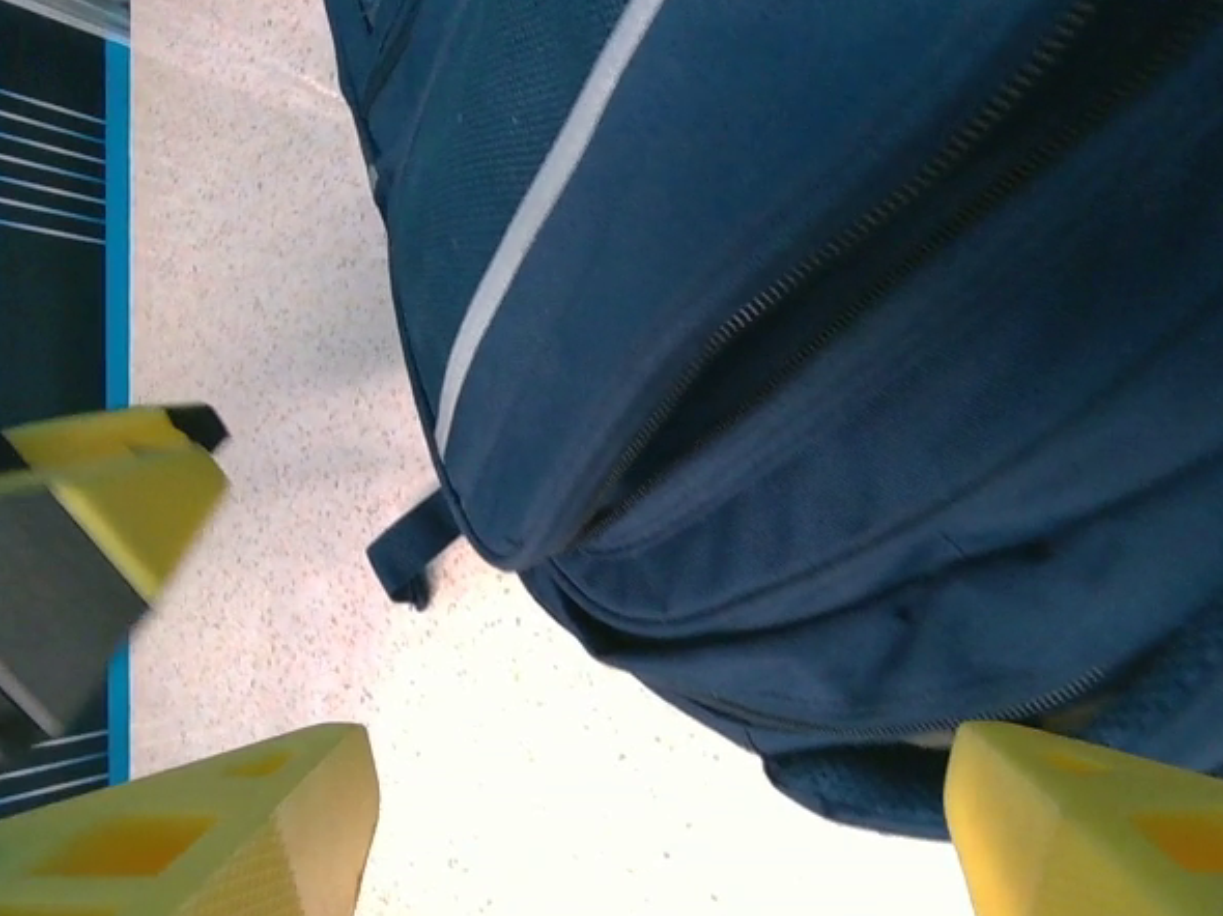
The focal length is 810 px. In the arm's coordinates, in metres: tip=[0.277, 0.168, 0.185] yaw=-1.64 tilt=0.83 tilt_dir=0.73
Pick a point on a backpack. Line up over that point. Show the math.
Backpack: at (915, 268)
Going straight down, the gripper lands at: (949, 653)
Offset right in the picture ≈ 0.008 m (as if seen from straight overhead; perspective puts the point's pixel left of the landing spot)
Offset up in the picture ≈ 0.072 m
Picture right, in the arm's axes = (cos(yaw), sin(yaw)) = (cos(-1.64), sin(-1.64)) = (-0.069, -0.998)
Picture up, in the arm's axes = (-sin(yaw), cos(yaw)) = (0.998, -0.069)
Move = offset right × picture right + offset up × picture up = 0.008 × (-0.069, -0.998) + 0.072 × (0.998, -0.069) = (0.071, -0.013) m
Target = tip + move = (0.277, 0.168) + (0.071, -0.013) = (0.348, 0.155) m
Length of the move = √(0.071² + (-0.013)²) = 0.072 m
Lined up before the move (within 0.02 m)? 0.072 ≥ 0.02, so no
